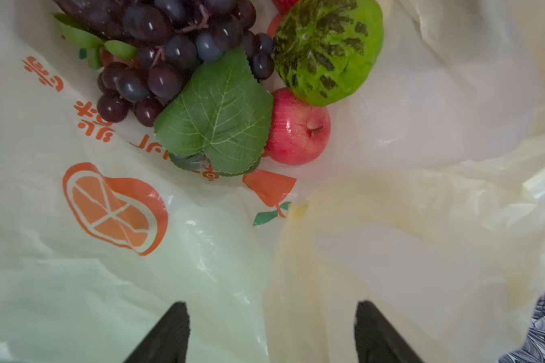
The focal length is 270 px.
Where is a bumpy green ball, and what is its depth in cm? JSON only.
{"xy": [329, 37], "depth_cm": 15.9}
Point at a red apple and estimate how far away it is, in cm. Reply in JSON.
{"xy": [299, 133], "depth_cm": 20.5}
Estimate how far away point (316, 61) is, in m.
0.166
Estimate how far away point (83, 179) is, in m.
0.135
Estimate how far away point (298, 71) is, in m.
0.177
